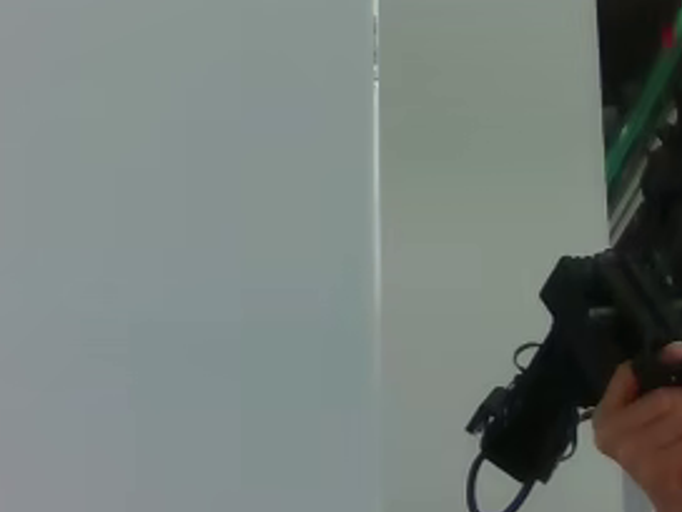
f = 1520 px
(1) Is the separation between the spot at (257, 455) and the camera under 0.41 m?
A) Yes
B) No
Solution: B)
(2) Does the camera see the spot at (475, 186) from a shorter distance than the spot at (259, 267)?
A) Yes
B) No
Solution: B)
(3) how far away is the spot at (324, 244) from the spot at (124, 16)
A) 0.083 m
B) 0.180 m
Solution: B)
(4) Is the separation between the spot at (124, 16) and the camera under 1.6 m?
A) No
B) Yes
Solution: B)
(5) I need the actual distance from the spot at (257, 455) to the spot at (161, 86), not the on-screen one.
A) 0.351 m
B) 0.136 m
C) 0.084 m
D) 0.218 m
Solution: D)
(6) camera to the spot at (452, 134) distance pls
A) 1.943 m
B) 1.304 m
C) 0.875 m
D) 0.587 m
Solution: A)
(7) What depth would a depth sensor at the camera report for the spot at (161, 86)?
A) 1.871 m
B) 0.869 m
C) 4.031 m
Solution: B)
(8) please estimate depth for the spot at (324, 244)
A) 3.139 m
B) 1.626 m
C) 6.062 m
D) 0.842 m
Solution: D)
